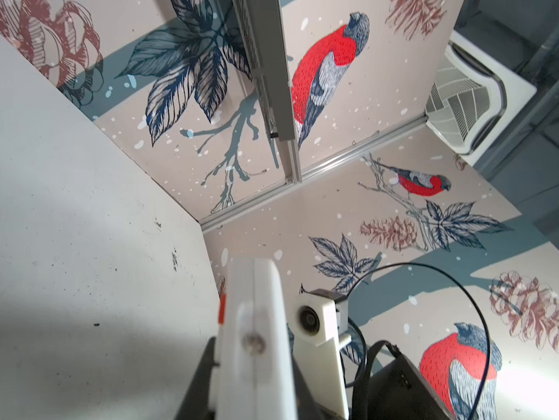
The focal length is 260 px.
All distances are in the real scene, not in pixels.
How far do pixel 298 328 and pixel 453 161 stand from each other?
96.4 centimetres

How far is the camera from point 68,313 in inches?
10.59

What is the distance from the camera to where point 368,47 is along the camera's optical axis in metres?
0.705

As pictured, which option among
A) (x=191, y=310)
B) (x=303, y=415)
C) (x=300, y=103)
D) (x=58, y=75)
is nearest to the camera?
(x=303, y=415)

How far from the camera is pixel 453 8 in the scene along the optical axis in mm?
733

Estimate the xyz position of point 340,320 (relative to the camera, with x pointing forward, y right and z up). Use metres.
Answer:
(0.226, 0.048, -0.084)

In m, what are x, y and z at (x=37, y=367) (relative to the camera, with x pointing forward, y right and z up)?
(0.218, -0.225, -0.137)

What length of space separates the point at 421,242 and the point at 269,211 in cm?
50.3

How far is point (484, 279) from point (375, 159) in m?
0.464

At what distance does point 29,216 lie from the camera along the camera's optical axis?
0.262 m

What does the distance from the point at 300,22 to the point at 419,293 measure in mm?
747

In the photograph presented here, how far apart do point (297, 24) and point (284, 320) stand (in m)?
0.638

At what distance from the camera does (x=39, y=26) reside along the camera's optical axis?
0.356 metres

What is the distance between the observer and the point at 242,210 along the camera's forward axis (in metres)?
1.015

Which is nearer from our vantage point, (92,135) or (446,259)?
(92,135)

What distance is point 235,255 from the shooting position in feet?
3.143

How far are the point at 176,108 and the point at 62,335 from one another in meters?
0.486

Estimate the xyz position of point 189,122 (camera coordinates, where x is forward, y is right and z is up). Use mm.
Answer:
(635, -235, 211)

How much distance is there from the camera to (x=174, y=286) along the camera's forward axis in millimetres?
555

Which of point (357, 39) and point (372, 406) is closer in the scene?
point (372, 406)

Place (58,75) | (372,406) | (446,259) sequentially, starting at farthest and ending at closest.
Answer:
1. (446,259)
2. (58,75)
3. (372,406)

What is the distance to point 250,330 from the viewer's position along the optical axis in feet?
0.227

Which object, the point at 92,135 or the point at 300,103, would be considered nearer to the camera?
the point at 92,135
